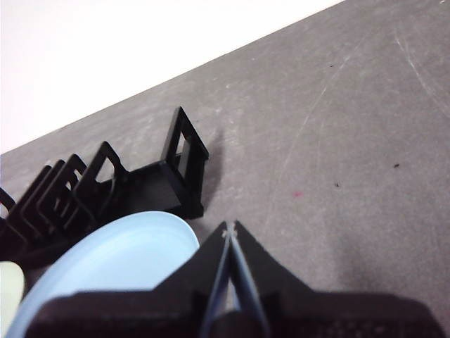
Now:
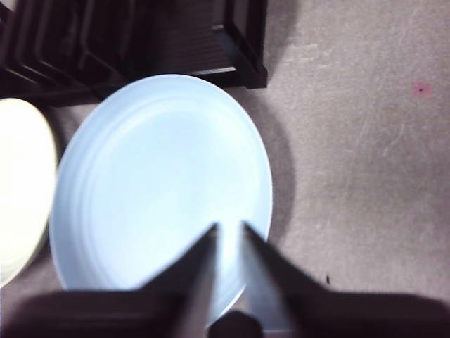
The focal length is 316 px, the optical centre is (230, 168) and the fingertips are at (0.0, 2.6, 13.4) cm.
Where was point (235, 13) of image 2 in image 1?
[178, 166]
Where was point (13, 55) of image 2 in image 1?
[18, 211]
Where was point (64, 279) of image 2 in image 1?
out of view
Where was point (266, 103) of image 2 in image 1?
[202, 223]
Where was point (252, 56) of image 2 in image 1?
[190, 191]
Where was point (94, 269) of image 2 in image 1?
out of view
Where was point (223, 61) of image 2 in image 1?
[172, 202]
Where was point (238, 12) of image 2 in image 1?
[180, 165]
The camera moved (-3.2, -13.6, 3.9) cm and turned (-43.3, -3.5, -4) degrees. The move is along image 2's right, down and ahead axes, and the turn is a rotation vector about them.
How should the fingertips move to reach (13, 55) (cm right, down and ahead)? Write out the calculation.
Match in image 1: (18, 211)
Lens distortion: small
With the camera's turn undone = (18, 211) rotated by (43.3, 3.5, 4) degrees = (7, -73)
Disparity in y = -73 − 55 = -128 px
Pixels from centre = -73 − 168 = -241 px
Depth = (focal length × move down − pixels from centre × move ahead) ÷ disparity = (316 × (-13.6) − (-241) × 3.9) ÷ (-128) = (-4297.6 − (-939.9)) ÷ (-128) = -3357.7 ÷ (-128) = 26.2 cm
Right of the camera = (x − centre x) × depth ÷ focal length = (13 − 230) × 26.2 ÷ 316 = -18.0 cm
Down from the camera = (y − centre y) × depth ÷ focal length = (55 − 168) × 26.2 ÷ 316 = -9.4 cm
Offset = (right, down, depth) − fingertips = (-18.0, -9.4, 26.2) − (0.0, 2.6, 13.4) = (-18.0, -12.0, 12.8) cm
Between the fingers? no
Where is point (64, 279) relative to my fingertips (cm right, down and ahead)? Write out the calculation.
Match in image 1: out of view, so can't triangulate
Depth ≈ 25.3 cm
Right of the camera = (x − centre x) × depth ÷ focal length = (64 − 230) × 25.3 ÷ 316 = -13.3 cm
Down from the camera = (y − centre y) × depth ÷ focal length = (279 − 168) × 25.3 ÷ 316 = 8.9 cm
Offset = (right, down, depth) − fingertips = (-13.3, 8.9, 25.3) − (0.0, 2.6, 13.4) = (-13.3, 6.3, 11.9) cm
Between the fingers? no
